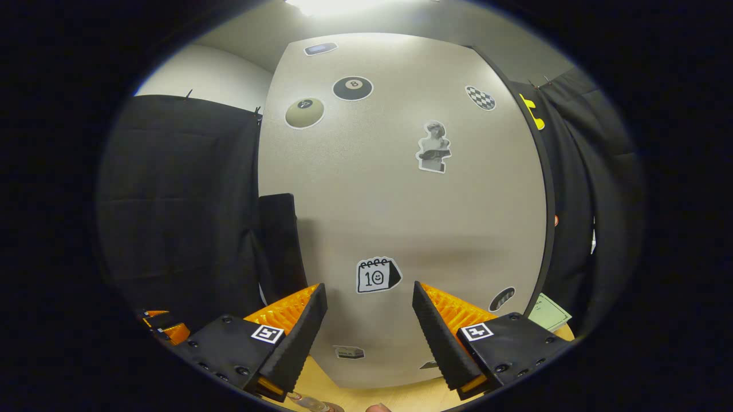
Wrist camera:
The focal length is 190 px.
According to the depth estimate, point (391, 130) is 17 cm from the camera.
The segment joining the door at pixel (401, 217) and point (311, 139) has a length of 12 cm.
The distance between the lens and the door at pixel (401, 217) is 17 cm.
